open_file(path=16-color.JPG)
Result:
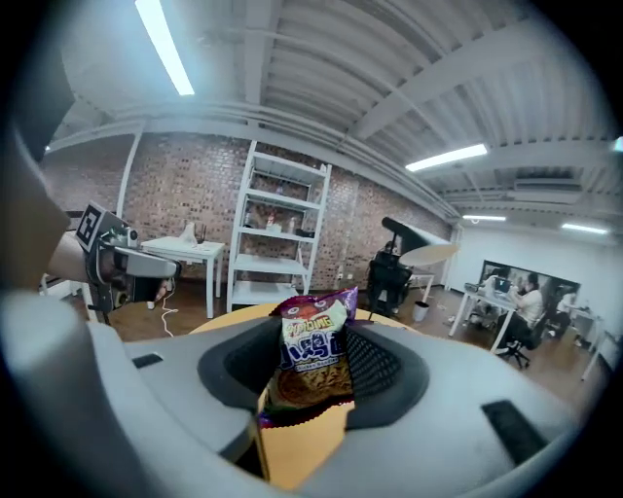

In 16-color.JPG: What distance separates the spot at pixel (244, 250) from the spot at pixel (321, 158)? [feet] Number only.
6.4
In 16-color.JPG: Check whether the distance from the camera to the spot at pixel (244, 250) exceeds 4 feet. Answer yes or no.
yes
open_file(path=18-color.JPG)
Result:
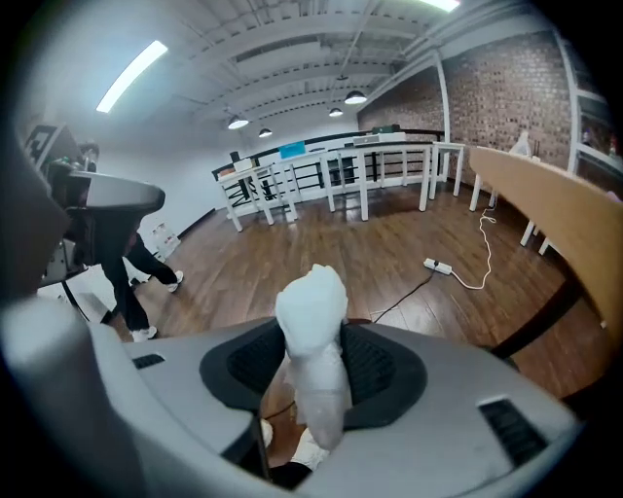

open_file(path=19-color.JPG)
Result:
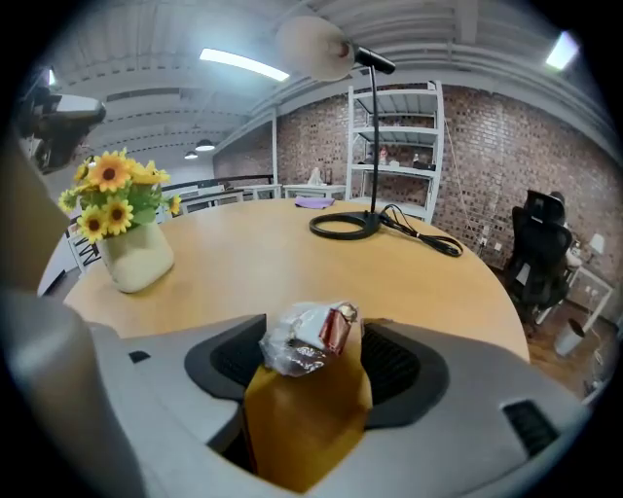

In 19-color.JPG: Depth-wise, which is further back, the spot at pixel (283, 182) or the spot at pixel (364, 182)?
spot at pixel (283, 182)
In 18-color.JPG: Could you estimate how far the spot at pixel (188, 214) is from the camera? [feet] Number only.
9.5
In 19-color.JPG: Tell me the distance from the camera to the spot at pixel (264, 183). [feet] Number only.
12.1
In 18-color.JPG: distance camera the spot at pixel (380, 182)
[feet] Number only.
7.5
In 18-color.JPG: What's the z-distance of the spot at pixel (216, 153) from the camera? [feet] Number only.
12.7
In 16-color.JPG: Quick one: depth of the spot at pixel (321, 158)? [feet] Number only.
7.3
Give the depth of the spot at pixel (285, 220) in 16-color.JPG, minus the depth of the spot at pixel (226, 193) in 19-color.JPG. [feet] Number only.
2.2
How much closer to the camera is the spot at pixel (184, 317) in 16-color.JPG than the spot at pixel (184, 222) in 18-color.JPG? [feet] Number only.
5.3
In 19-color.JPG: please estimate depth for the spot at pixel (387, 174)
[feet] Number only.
6.0
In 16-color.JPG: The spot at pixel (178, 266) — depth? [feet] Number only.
0.5
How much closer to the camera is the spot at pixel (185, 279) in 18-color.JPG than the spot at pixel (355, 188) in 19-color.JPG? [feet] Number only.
3.1
